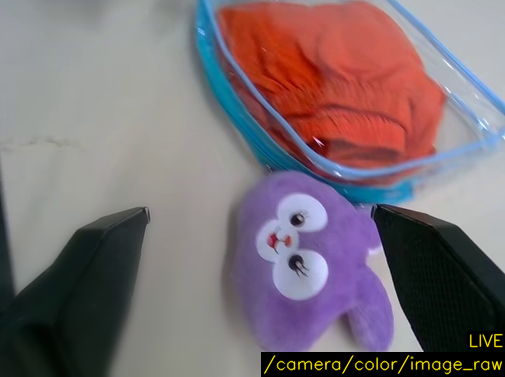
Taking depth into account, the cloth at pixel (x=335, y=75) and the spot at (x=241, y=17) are 0.096 metres apart.
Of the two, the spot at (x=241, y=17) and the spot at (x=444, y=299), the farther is the spot at (x=241, y=17).
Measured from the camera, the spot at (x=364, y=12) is 0.287 metres away.
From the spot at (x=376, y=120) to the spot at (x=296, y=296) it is 0.136 metres.
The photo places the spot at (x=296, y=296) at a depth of 0.147 metres.
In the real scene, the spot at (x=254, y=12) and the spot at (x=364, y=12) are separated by 0.100 metres, point to point.
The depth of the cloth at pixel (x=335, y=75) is 0.237 metres.
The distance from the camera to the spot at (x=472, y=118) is 0.273 metres.
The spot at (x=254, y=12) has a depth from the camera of 0.271 metres.
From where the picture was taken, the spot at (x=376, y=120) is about 0.220 metres away.
